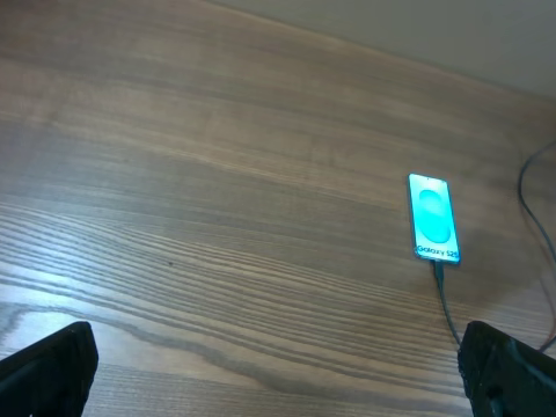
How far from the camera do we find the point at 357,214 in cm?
53.9

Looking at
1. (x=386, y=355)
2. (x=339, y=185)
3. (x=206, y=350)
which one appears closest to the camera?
(x=206, y=350)

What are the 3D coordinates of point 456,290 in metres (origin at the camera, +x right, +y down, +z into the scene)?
(0.246, 0.112, 0.511)

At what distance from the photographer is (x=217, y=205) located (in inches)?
19.63

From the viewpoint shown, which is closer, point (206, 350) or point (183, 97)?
point (206, 350)

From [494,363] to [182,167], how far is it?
0.48 m

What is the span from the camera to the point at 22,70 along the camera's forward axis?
21.41 inches

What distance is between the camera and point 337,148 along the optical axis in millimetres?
597

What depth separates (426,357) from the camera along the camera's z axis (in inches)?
17.88

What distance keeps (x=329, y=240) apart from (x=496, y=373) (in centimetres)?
42.9

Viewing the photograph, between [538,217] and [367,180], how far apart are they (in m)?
0.30

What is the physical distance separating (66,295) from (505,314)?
552 millimetres

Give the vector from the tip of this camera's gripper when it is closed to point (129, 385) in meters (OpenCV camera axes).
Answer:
(-0.149, 0.143, 0.280)

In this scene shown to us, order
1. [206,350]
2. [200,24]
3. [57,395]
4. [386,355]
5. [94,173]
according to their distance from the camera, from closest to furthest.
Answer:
[57,395] < [206,350] < [386,355] < [94,173] < [200,24]

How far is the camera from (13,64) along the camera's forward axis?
0.55 m

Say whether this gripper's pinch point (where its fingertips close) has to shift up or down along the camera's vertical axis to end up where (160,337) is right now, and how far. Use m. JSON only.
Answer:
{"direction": "down", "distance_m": 0.105}

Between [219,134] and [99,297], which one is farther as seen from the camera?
[219,134]

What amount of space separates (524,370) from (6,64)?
68.8 centimetres

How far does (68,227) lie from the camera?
17.41 inches

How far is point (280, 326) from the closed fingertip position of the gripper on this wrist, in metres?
0.36

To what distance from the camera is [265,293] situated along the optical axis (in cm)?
45.3

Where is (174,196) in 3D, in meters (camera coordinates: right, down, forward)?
(-0.135, -0.016, 0.492)

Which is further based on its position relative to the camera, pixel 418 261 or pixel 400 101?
pixel 400 101

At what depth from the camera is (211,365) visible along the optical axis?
15.76 inches

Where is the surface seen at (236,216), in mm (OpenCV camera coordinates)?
(-54, 10, 498)

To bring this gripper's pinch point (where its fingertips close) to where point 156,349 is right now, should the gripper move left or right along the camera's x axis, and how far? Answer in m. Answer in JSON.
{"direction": "left", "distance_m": 0.128}

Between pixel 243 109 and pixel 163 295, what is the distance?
12.46 inches
